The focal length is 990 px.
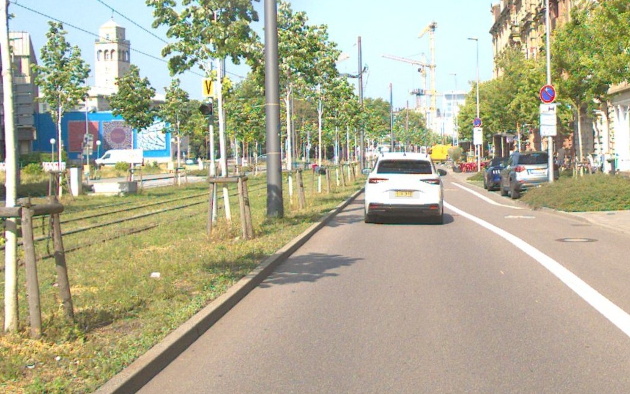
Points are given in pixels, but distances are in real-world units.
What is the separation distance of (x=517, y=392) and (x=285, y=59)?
21.4 meters

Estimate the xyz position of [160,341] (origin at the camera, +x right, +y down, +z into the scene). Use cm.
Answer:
(-118, 106, 786)

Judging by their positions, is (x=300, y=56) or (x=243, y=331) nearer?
(x=243, y=331)

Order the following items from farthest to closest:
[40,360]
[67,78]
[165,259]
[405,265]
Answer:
[67,78] → [165,259] → [405,265] → [40,360]

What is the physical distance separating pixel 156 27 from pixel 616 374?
42.2 ft

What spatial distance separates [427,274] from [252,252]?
2.90 meters

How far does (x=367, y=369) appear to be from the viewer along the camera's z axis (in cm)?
719

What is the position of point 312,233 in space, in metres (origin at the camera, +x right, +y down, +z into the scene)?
(-0.05, 0.66, 18.88)

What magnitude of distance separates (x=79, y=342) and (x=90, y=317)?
3.62 feet

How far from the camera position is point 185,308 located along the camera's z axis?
9608mm

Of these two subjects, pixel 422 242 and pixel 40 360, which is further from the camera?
pixel 422 242

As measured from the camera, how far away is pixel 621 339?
804 cm

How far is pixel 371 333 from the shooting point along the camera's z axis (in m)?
8.62

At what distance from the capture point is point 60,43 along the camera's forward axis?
1518 inches

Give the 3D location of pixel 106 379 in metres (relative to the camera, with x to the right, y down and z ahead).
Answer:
(-1.35, 1.13, 6.65)

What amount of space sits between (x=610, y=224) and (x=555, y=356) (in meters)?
14.3

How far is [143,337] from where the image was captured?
8087 millimetres

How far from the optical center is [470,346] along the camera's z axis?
7971 mm

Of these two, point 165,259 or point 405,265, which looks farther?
point 165,259

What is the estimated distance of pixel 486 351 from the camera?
25.5 feet

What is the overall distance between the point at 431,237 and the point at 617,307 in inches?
346

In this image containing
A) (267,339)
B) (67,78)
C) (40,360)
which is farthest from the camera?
(67,78)

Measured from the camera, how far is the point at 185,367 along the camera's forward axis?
7.42 metres
